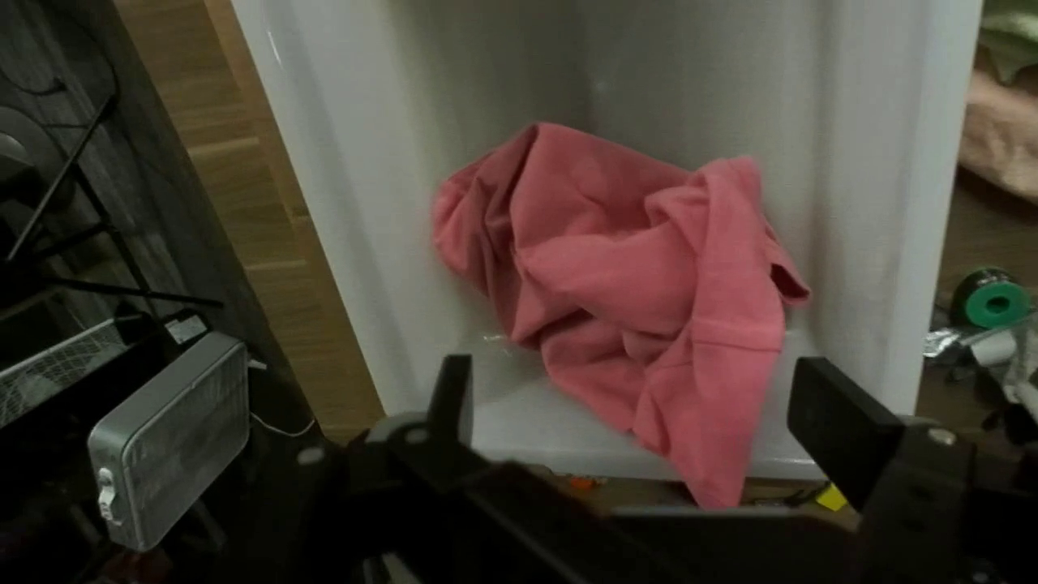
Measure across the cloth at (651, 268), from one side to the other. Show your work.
Actual size ≈ 16.1 cm
Edges: (556, 384), (744, 157)
Apparent size = √((744 − 556)² + (384 − 157)²) = 295 px
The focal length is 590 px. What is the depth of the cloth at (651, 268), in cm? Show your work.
Depth = focal length × actual size / apparent size = 590 × 16.1 / 295 = 32.2 cm
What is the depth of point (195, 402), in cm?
181.9
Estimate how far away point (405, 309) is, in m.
0.35
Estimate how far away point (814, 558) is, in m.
0.09
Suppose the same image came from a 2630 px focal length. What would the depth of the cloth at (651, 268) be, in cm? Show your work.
Depth = focal length × actual size / apparent size = 2630 × 16.1 / 295 = 143.5 cm
